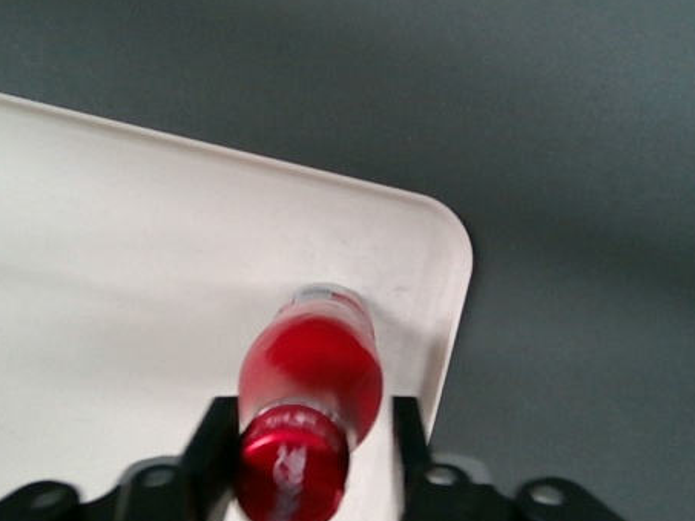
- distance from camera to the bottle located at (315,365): 16.6 cm.
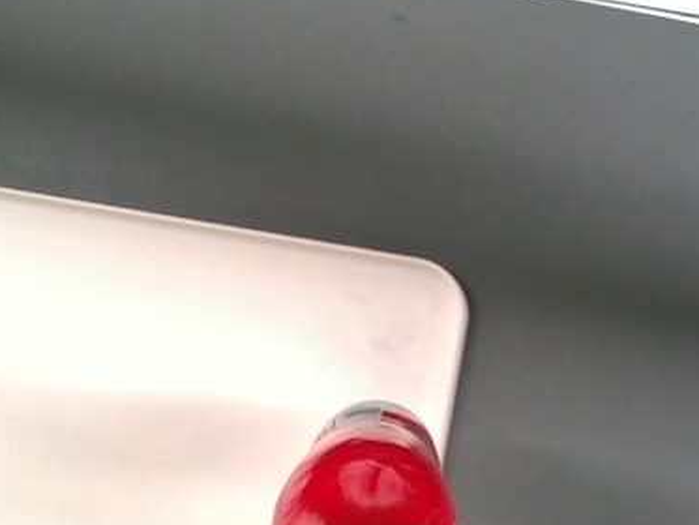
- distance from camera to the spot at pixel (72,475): 47.5 cm.
